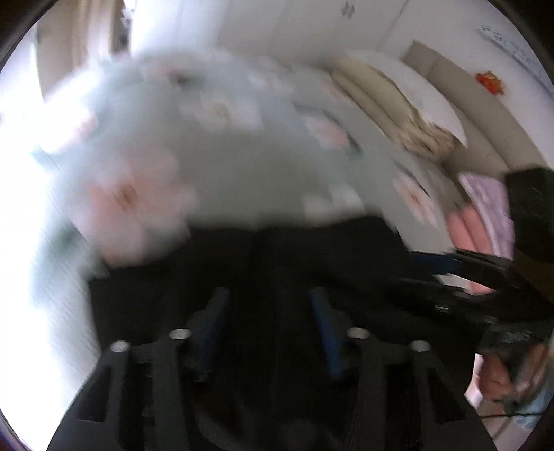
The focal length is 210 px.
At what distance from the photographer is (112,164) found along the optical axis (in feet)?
0.93

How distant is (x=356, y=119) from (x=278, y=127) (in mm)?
413

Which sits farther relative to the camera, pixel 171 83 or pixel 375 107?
pixel 375 107

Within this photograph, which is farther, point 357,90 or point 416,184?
point 357,90

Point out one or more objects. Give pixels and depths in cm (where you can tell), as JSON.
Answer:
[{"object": "large black garment", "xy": [284, 264]}, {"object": "pale green bedspread", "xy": [242, 163], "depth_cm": 37.3}, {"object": "pillow", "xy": [426, 92], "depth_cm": 56.8}]

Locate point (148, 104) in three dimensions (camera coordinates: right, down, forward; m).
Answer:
(-0.313, -0.326, 0.387)

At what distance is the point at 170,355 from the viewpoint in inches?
2.48

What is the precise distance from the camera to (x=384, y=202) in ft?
1.53

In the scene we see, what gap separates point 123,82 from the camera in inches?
16.39

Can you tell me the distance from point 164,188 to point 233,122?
0.784ft

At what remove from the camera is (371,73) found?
2.300 ft

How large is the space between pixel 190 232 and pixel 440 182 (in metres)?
0.99

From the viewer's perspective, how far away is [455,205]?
26.83 inches

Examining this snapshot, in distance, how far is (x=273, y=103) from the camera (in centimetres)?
53.5

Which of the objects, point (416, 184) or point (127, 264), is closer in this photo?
point (127, 264)

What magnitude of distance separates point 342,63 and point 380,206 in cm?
93.7

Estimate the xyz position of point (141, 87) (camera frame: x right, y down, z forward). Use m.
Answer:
(-0.386, -0.429, 0.418)

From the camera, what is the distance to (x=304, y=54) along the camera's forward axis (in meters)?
1.23
